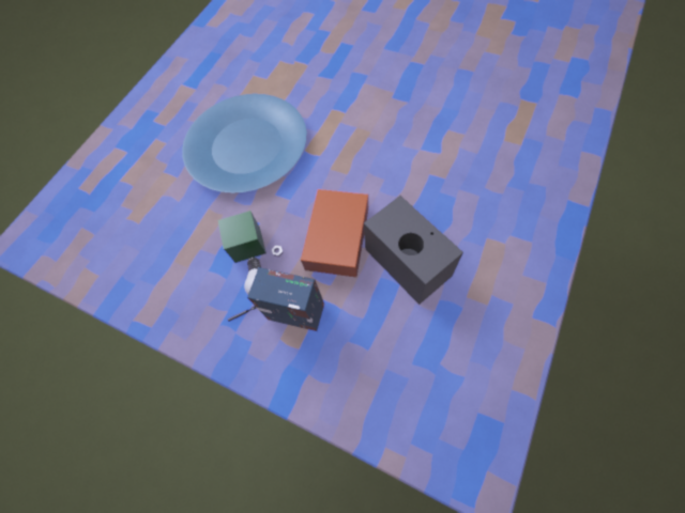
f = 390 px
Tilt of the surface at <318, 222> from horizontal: 0°
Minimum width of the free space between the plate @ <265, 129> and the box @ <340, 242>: 6.5 centimeters
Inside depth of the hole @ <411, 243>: 4.2 centimeters
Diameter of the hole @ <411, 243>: 2.9 centimeters
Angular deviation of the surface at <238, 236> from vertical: 90°
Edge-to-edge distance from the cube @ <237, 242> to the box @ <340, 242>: 5.8 centimeters
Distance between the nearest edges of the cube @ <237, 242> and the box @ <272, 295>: 6.1 centimeters
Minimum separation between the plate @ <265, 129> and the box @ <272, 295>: 15.7 centimeters
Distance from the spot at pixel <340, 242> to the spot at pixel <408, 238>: 8.5 centimeters
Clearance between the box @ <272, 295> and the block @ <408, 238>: 8.8 centimeters
